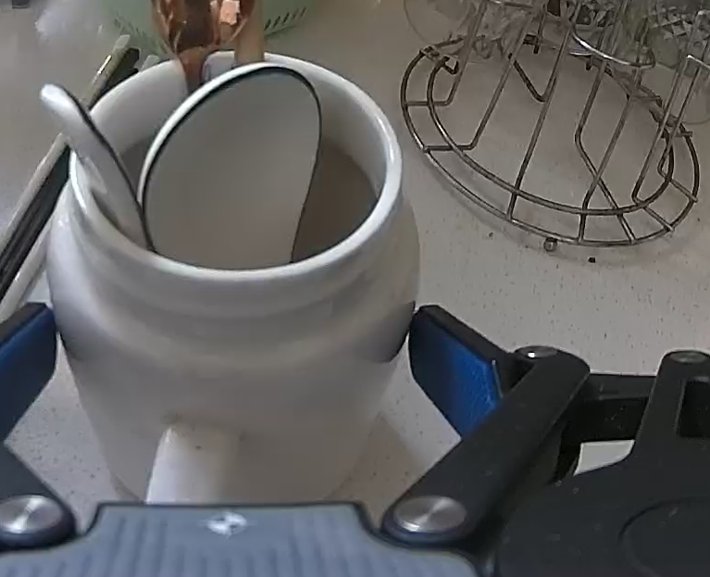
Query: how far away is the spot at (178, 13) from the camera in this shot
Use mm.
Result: 124 millimetres
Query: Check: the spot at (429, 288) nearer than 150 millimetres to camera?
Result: no
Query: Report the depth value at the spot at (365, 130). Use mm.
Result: 130 millimetres
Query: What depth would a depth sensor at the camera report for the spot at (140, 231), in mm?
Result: 108 millimetres
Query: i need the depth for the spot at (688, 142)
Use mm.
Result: 356 millimetres
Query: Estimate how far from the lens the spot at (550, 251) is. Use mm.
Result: 300 millimetres
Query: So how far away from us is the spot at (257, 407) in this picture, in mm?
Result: 117 millimetres
